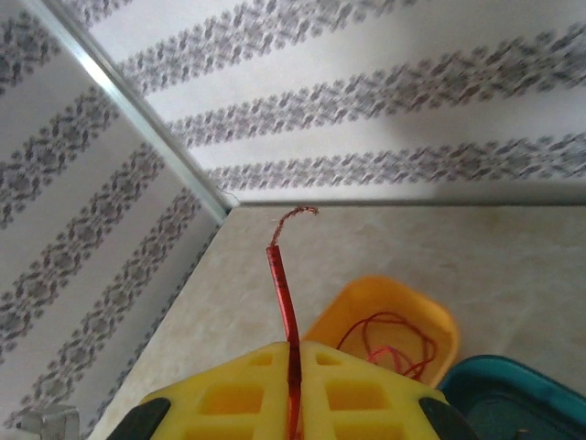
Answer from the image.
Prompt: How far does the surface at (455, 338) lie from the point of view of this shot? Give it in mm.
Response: about 376mm

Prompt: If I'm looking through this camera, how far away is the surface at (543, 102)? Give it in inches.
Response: about 16.1in

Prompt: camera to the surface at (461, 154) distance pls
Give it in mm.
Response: about 510mm

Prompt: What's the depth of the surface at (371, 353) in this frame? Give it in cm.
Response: about 47.1cm

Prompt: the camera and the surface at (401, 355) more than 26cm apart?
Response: yep

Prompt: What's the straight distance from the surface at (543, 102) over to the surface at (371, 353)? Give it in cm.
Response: about 36.6cm

